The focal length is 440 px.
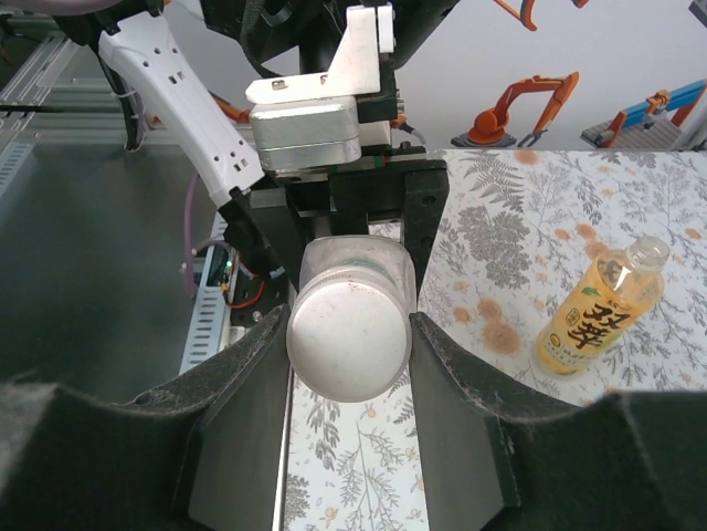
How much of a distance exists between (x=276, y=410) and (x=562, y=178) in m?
0.730

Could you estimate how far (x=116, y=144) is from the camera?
74.7cm

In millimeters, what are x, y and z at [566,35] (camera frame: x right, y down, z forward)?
(328, -354, 670)

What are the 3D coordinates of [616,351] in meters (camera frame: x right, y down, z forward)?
(0.324, 0.108, 0.535)

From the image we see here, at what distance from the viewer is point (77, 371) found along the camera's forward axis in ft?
1.650

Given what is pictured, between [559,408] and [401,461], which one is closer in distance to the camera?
[559,408]

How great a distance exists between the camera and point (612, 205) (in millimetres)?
688

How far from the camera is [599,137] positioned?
83.0cm

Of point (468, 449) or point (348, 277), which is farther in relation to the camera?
point (348, 277)

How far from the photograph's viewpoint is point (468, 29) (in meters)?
0.659

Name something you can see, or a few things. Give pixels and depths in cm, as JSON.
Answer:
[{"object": "amber bottle", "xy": [597, 315], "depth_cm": 40.6}, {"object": "white cap", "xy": [348, 332], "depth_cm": 13.1}]

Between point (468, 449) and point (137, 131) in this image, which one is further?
point (137, 131)

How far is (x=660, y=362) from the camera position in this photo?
0.527 m

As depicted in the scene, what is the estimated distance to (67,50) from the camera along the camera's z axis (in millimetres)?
929

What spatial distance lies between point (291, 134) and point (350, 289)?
72 mm

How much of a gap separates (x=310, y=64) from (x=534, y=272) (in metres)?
0.467

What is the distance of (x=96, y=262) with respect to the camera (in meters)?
0.596

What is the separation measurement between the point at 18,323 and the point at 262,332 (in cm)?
57.9
